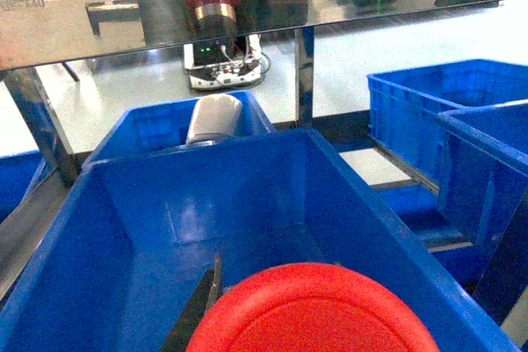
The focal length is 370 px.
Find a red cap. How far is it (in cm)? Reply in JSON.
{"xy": [317, 344], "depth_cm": 6.0}
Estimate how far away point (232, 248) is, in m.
0.615
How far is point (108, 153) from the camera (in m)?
0.719
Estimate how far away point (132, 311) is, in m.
0.525
